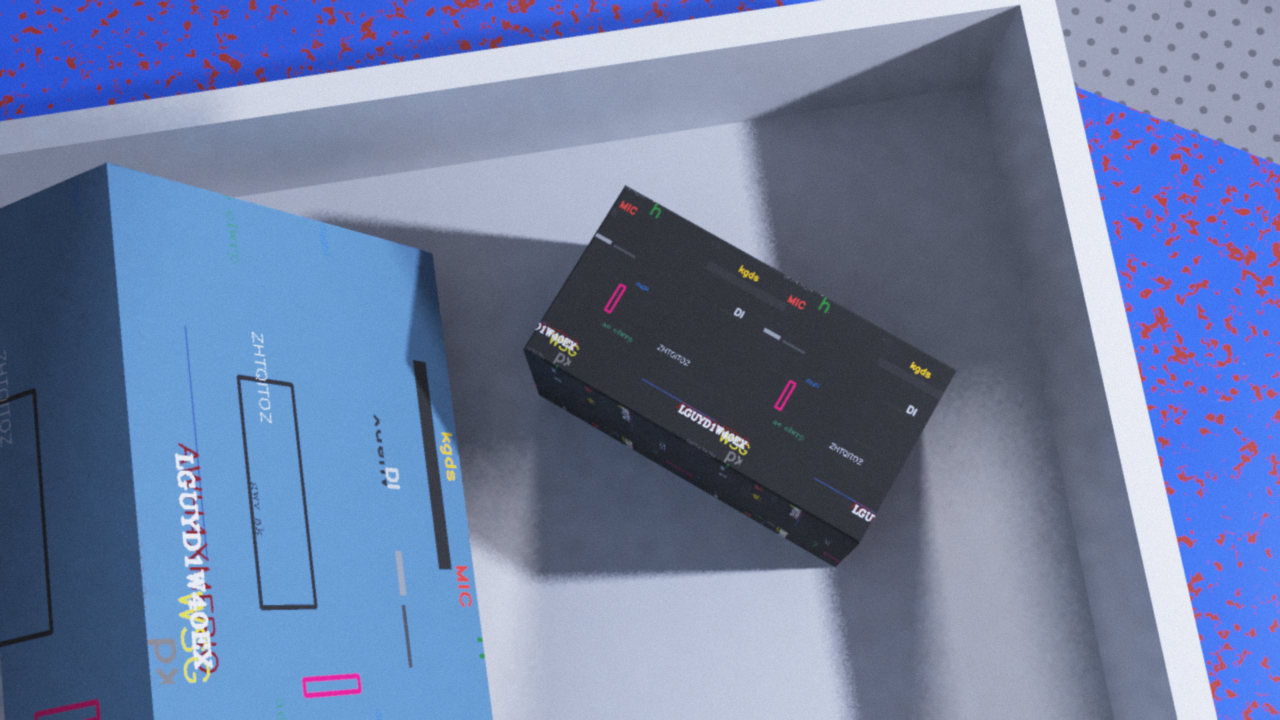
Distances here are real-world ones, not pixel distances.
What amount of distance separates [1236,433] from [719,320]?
0.20m

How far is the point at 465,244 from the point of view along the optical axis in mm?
614

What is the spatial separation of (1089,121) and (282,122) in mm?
298

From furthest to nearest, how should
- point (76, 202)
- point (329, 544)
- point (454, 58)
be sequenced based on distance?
point (454, 58), point (329, 544), point (76, 202)

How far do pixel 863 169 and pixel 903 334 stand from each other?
0.212 ft

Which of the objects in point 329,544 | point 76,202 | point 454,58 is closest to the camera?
point 76,202

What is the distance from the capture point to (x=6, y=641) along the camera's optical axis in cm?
45.7

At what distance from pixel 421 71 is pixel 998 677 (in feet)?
0.94

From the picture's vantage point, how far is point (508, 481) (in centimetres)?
59.5

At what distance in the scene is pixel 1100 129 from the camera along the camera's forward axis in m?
0.62

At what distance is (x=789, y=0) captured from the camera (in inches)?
25.11

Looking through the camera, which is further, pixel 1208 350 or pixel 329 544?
pixel 1208 350

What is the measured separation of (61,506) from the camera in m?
0.45

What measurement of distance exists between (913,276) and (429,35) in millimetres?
206

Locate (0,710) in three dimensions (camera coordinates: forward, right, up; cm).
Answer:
(57.9, -22.3, -12.2)

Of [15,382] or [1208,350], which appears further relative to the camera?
[1208,350]

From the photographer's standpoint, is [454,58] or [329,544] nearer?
[329,544]

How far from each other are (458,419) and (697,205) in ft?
0.39

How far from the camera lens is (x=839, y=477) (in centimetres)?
51.9

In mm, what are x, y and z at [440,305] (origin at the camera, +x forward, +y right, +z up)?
(609, -73, 20)

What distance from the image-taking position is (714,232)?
0.61 meters

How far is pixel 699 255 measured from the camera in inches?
21.08

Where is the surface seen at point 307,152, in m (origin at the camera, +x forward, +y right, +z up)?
(0.587, -0.118, 0.073)
